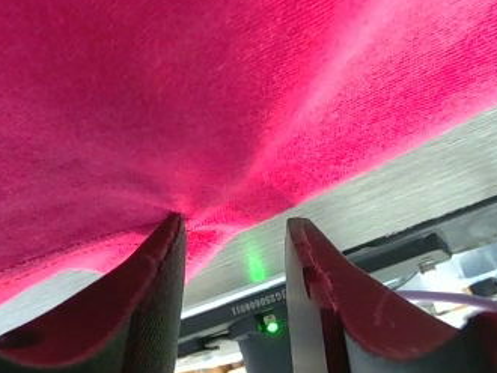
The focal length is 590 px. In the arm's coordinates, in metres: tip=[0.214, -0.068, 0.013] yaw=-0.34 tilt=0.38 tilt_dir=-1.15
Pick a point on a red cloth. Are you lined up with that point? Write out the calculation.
Red cloth: pixel (74, 12)
Going straight down, the gripper lands at: (237, 221)
Offset right in the image ≈ -0.018 m
Offset up in the image ≈ 0.087 m
Image right, in the arm's axes = (cos(yaw), sin(yaw)) = (cos(-0.34), sin(-0.34)) = (0.943, -0.333)
Image up, in the arm's axes = (-sin(yaw), cos(yaw)) = (0.333, 0.943)
Move = offset right * image right + offset up * image up = -0.018 * (0.943, -0.333) + 0.087 * (0.333, 0.943) = (0.012, 0.088) m
Goal = tip + move = (0.214, -0.068) + (0.012, 0.088) = (0.226, 0.020) m
Length of the move = sqrt(0.012^2 + 0.088^2) = 0.089 m
Lined up (within 0.02 m)? 0.089 >= 0.02, so no
